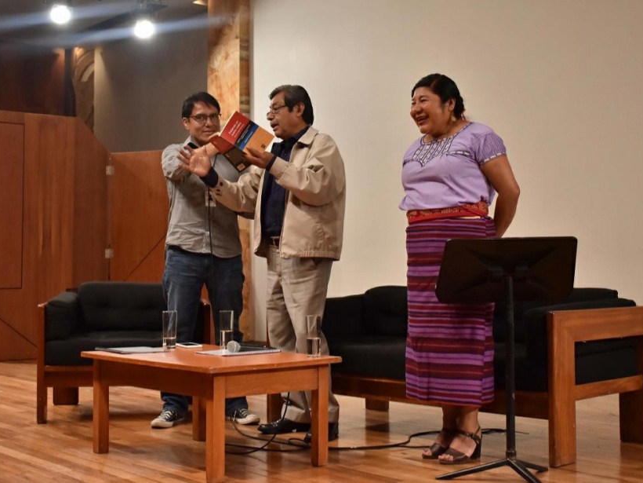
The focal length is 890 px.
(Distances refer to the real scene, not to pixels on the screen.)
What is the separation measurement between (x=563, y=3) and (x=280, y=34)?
3171 mm

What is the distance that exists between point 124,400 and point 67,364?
784 millimetres

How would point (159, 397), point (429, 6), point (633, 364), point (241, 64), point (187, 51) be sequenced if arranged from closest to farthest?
point (633, 364)
point (159, 397)
point (429, 6)
point (241, 64)
point (187, 51)

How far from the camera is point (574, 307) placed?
3.68 metres

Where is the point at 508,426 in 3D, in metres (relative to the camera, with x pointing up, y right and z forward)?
(-0.64, 0.65, 3.11)

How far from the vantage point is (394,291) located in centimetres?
469

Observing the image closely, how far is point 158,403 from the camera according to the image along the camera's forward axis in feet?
17.1

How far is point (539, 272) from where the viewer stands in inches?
121

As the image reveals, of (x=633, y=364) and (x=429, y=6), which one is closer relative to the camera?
(x=633, y=364)

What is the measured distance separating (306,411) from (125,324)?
1502mm

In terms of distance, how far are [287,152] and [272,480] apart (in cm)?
157

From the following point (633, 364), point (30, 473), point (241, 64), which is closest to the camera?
point (30, 473)

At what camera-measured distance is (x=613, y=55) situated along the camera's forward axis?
620cm

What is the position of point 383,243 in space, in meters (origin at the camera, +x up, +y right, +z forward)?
(-0.01, 0.54, 7.71)

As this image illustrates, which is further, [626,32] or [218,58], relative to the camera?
[218,58]

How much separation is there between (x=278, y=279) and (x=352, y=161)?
4.07 meters

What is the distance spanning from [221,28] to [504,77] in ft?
11.5

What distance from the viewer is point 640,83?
606 cm

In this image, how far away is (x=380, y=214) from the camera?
7.73m

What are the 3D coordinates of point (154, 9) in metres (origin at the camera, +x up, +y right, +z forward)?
(2.51, -1.80, 9.68)

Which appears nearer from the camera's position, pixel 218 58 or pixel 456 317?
pixel 456 317

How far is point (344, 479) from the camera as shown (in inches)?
125

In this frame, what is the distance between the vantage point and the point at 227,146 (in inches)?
157
